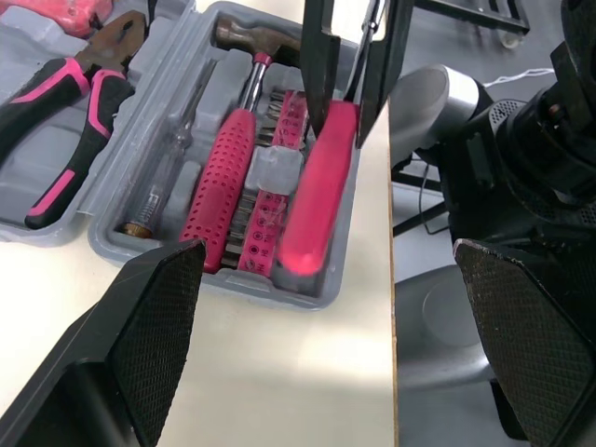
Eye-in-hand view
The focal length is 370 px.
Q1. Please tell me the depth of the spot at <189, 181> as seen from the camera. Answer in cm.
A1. 19.7 centimeters.

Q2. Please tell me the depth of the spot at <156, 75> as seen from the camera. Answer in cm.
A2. 21.4 centimeters.

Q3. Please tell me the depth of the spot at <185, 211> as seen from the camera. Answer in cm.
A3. 18.9 centimeters.

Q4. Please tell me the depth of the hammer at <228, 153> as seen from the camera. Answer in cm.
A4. 19.8 centimeters.

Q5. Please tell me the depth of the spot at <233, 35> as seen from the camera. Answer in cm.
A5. 24.4 centimeters.

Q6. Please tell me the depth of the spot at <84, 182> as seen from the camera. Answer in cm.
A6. 17.8 centimeters.

